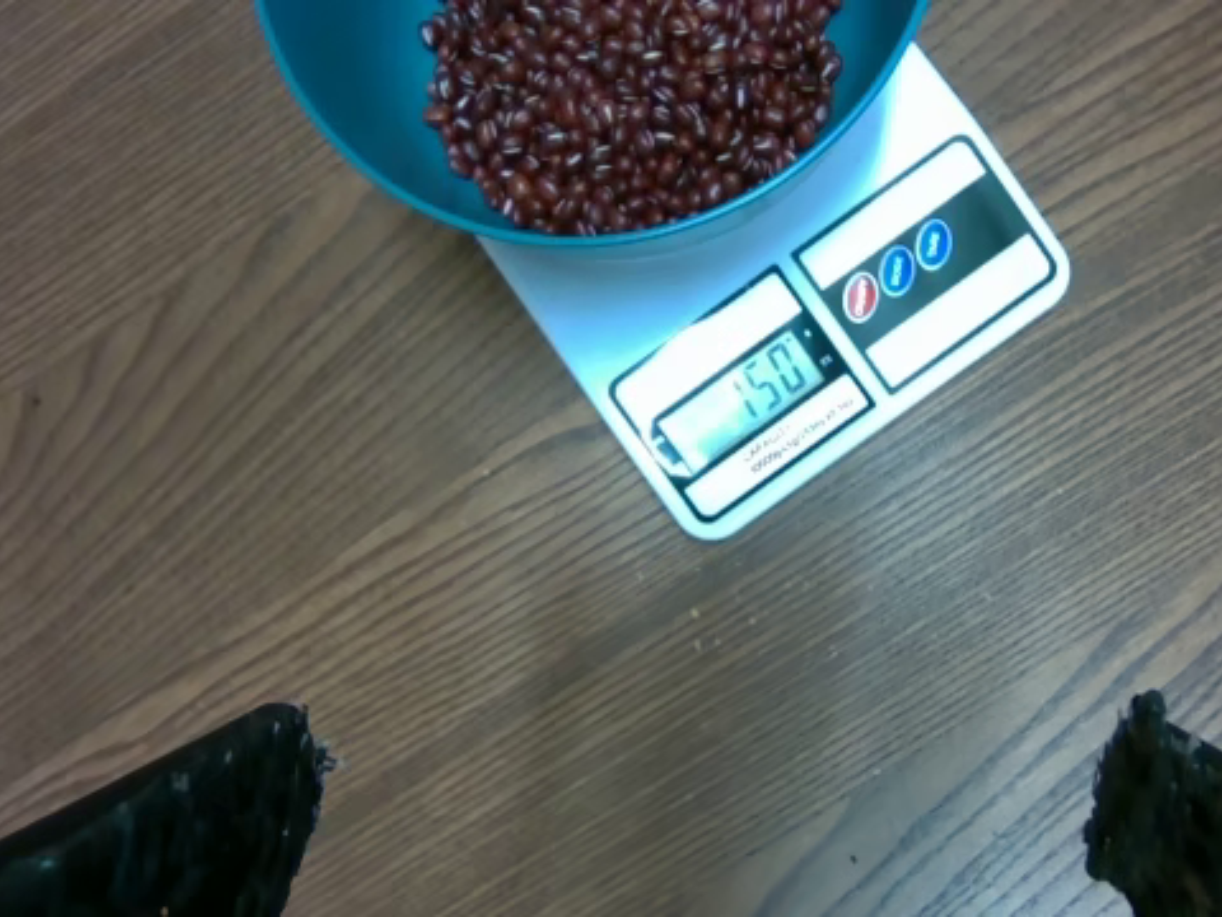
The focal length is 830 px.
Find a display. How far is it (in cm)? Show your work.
Position in the image: (749, 396)
Edge pixels: (675, 446), (808, 356)
Size in pixels = sqrt((808 - 675)**2 + (446 - 356)**2) = 161 px
True size ~ 5.2 cm
Distance = focal length * true size / size in pixels = 830 * 5.2 / 161 = 26.8 cm
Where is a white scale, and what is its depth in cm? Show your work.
Position in the image: (754, 342)
Edge pixels: (593, 399), (979, 130)
Size in pixels = sqrt((979 - 593)**2 + (399 - 130)**2) = 470 px
True size ~ 15.2 cm
Distance = focal length * true size / size in pixels = 830 * 15.2 / 470 = 26.8 cm
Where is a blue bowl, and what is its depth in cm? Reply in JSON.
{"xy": [352, 59], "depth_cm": 22.4}
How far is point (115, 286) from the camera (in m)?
0.30
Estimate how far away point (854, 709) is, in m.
0.28
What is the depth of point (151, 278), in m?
0.30
